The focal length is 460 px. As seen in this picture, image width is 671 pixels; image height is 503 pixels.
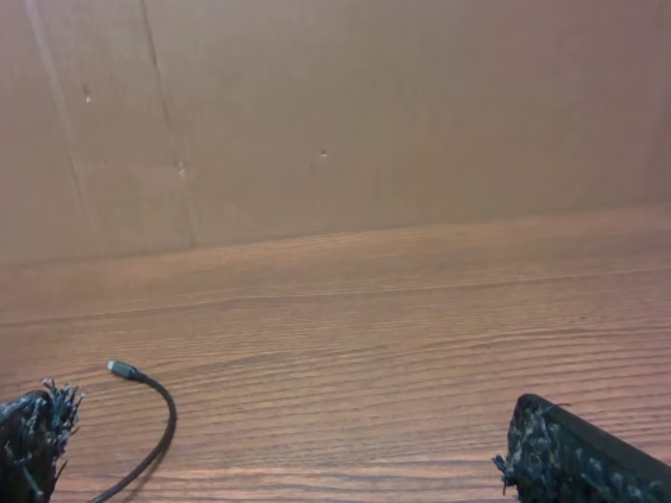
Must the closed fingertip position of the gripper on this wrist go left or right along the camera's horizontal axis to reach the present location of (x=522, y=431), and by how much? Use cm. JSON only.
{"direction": "right", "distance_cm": 4.7}

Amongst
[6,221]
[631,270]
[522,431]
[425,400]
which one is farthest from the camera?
[6,221]

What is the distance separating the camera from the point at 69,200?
0.603m

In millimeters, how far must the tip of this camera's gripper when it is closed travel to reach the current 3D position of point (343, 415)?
258

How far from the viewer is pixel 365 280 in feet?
1.684

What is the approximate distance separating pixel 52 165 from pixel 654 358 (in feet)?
2.271

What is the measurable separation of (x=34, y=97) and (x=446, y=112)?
52.4 cm

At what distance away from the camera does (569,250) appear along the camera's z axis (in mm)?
532

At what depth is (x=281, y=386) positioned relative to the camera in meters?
0.369

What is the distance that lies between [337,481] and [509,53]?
1.641 feet

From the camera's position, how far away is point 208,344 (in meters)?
0.427

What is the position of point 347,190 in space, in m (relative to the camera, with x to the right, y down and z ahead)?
(0.014, -0.082, 0.613)

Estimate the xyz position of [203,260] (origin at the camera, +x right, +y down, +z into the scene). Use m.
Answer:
(-0.179, 0.012, 0.598)

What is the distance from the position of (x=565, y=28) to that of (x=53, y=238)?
71.8 cm

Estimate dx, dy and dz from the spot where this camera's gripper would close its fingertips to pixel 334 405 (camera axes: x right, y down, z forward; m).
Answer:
(0.008, 0.083, 0.252)

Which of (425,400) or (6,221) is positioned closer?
(425,400)

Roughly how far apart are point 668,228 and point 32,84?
787 millimetres

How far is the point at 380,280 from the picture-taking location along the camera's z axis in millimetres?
507

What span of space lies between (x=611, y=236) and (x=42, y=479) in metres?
0.602

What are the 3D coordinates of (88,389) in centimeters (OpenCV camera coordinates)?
(-21.8, 12.2, 38.1)

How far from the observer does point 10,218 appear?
611 mm

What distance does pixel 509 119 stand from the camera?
58.1 cm

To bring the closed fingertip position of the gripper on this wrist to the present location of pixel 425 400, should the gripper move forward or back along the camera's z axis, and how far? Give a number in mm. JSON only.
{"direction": "forward", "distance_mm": 250}

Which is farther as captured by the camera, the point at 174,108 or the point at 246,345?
the point at 174,108

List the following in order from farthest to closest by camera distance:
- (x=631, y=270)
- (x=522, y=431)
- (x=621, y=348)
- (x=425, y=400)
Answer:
1. (x=631, y=270)
2. (x=621, y=348)
3. (x=425, y=400)
4. (x=522, y=431)

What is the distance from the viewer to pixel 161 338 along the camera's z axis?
17.34 inches

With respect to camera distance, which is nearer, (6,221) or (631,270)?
(631,270)
